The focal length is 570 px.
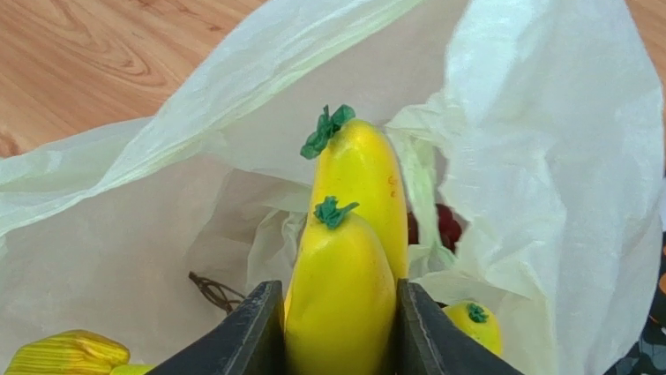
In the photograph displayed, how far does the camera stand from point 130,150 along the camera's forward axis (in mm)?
200

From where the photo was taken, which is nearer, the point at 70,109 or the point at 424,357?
the point at 424,357

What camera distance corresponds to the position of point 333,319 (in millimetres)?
113

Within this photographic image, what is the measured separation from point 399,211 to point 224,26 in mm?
406

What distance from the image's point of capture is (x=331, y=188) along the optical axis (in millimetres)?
126

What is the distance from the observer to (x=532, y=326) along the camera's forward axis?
201mm

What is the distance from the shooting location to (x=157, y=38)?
49.2 centimetres

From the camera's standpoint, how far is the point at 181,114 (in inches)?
8.03

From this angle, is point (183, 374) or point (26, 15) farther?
point (26, 15)

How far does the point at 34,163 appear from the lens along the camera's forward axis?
208mm

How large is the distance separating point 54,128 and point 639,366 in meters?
0.477

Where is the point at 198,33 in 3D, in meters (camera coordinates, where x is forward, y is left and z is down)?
(0.494, 0.115, -0.129)

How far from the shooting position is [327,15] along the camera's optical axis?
0.682 feet

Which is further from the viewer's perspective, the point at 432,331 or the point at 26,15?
the point at 26,15

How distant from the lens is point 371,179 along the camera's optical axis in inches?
5.03

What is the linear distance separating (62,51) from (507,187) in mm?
430

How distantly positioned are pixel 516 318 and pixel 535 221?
0.124 ft

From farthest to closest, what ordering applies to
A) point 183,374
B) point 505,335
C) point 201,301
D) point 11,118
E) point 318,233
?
point 11,118, point 201,301, point 505,335, point 318,233, point 183,374

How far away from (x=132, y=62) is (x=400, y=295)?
0.419 meters

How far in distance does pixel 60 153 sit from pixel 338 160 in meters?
0.138

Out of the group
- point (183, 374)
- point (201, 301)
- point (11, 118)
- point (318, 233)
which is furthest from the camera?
point (11, 118)

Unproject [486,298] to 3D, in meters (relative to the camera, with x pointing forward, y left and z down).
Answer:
(0.202, -0.055, 0.040)

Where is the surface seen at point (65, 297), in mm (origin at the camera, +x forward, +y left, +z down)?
(295, 141, 58)
